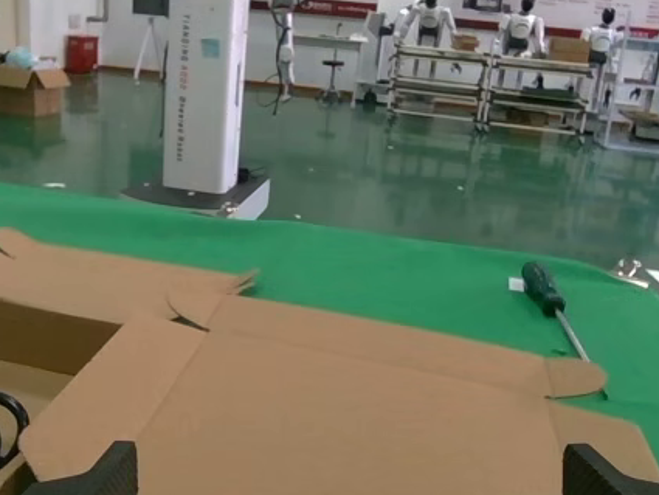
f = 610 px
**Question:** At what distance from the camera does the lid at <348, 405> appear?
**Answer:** Roughly 42.4 cm

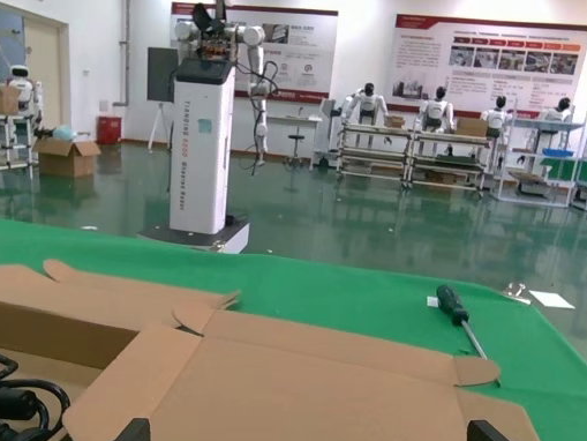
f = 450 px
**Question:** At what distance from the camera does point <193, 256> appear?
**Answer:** Roughly 79.2 cm

